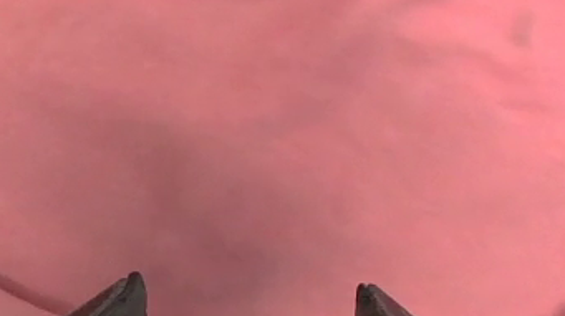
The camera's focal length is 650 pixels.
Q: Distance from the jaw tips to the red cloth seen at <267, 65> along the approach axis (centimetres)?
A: Something like 9.2 centimetres.
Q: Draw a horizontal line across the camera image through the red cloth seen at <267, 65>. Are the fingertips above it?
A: No.
